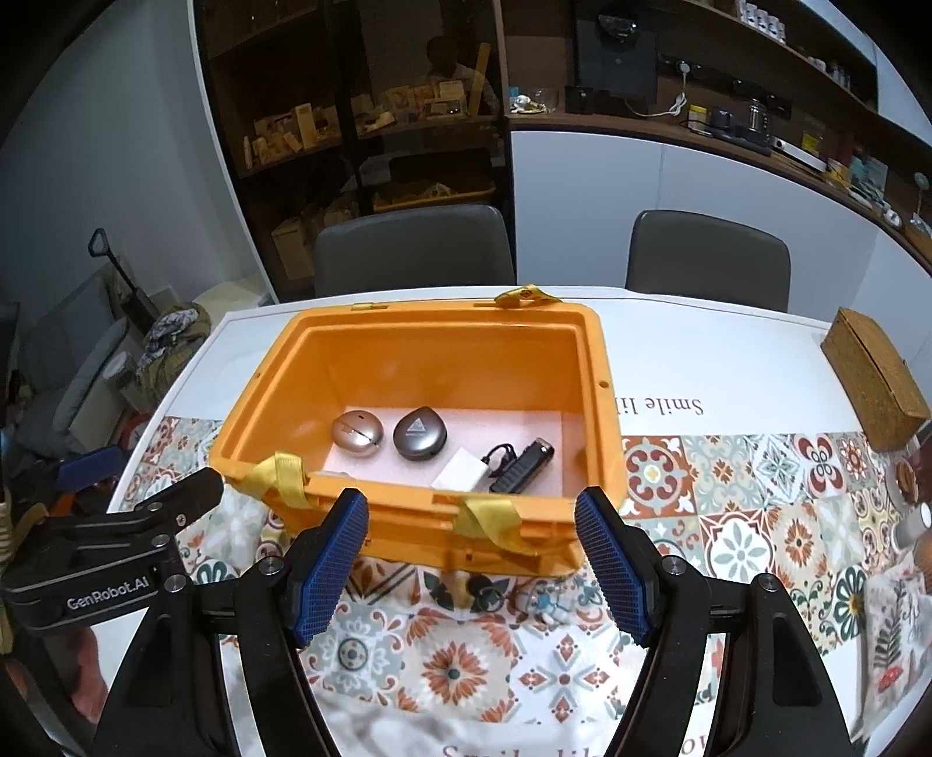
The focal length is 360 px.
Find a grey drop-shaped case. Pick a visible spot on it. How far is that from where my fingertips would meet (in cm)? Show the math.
Where the fingertips would meet: at (474, 500), depth: about 12.9 cm
Grey drop-shaped case: at (420, 434), depth: about 35.4 cm
Forward = object depth - fingertip depth = 35.4 - 12.9 = 22.5 cm
Right of the fingertips: about -5.2 cm
Down from the fingertips: about -0.3 cm
Distance = sqrt(forward^2 + right^2 + down^2) = sqrt(22.5^2 + (-5.2)^2 + (-0.3)^2) = 23.1 cm
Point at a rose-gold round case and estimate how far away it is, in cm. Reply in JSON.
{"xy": [357, 432], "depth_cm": 36.1}
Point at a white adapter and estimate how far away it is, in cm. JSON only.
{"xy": [463, 470], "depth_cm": 31.4}
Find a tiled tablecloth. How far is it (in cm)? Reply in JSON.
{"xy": [728, 524], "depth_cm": 28.6}
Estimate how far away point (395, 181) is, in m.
1.123
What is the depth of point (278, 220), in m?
1.036
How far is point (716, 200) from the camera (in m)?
0.713
